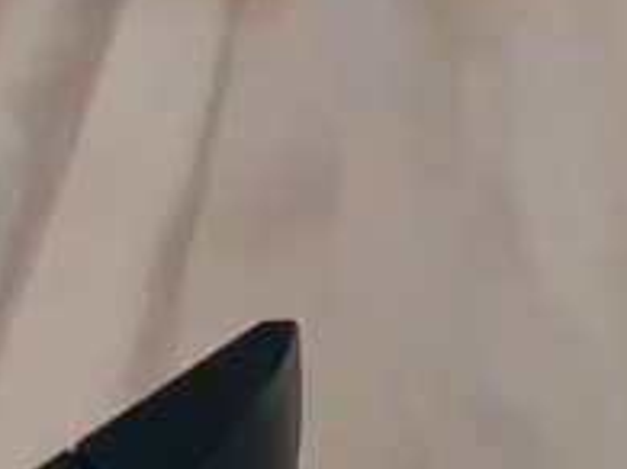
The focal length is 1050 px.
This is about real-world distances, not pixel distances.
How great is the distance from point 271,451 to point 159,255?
0.25 metres

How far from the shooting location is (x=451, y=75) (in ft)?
1.34

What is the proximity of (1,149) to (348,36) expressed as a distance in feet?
0.47

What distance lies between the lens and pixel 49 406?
0.30m

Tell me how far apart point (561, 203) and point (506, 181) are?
0.02m

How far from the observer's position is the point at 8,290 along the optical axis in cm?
32.6

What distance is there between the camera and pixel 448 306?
331 millimetres

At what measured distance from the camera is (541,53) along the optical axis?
1.386ft

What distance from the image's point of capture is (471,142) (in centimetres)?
38.2

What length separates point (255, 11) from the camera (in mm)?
429

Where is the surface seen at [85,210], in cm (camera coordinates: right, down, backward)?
(-7.4, -0.8, -35.0)

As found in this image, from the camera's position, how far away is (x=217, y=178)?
363 millimetres

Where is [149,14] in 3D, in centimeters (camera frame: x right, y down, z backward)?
(-6.5, -8.9, -42.2)

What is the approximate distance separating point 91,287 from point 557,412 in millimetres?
147

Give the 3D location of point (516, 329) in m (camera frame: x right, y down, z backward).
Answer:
(0.065, 0.030, -0.326)

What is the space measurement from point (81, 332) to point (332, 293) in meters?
0.08

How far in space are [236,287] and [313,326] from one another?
0.03 metres

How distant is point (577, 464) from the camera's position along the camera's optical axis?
0.29m
